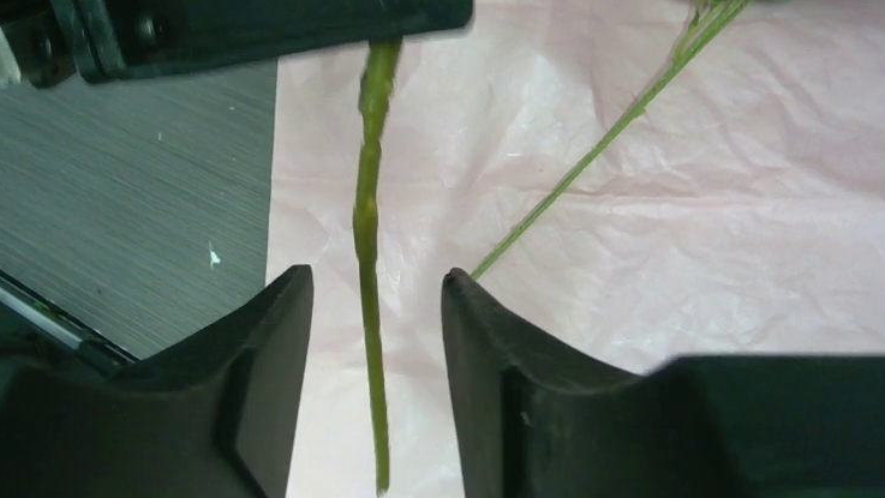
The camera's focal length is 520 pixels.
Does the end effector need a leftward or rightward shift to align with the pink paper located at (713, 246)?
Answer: right
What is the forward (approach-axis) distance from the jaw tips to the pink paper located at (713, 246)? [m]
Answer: 0.12 m
